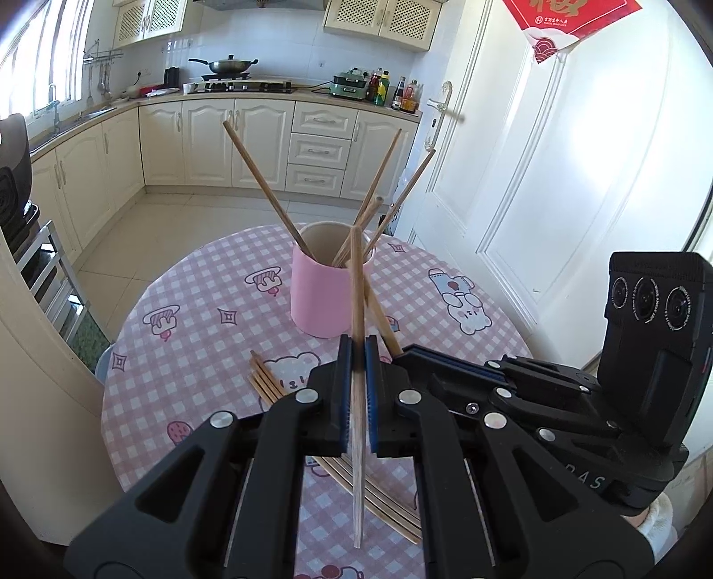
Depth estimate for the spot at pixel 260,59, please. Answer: roughly 155.6 centimetres
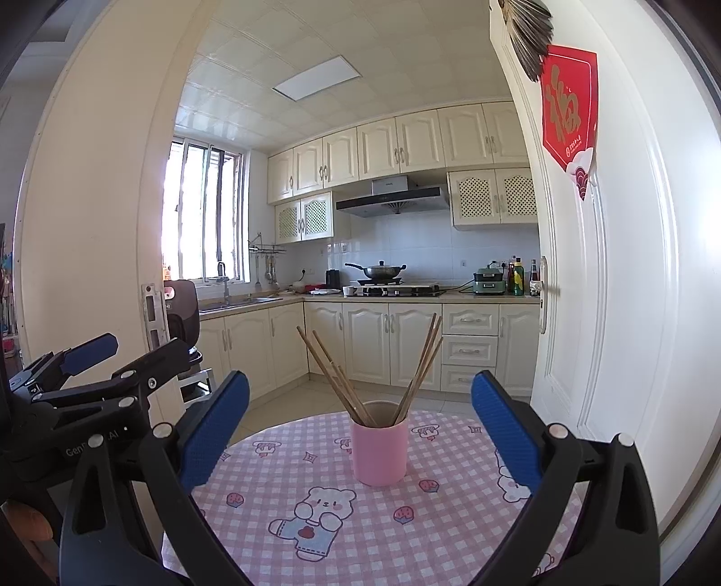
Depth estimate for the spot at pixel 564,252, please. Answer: roughly 59.0 centimetres
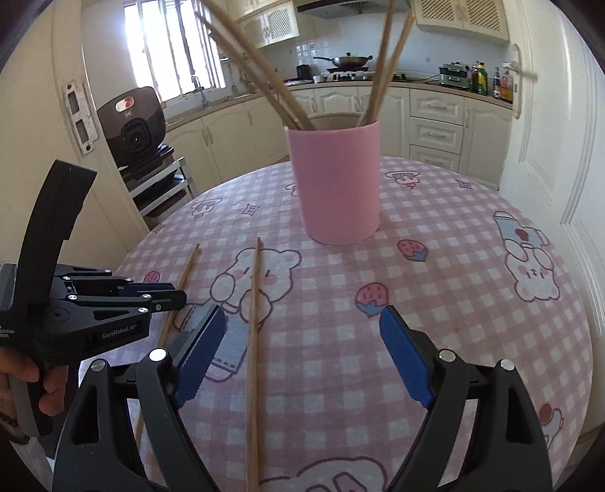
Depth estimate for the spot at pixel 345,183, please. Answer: roughly 17.5 centimetres
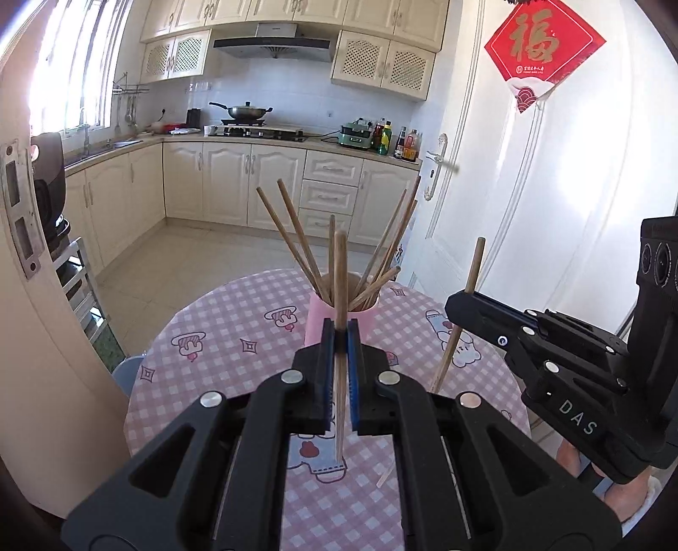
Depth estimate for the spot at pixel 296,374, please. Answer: roughly 7.9 centimetres
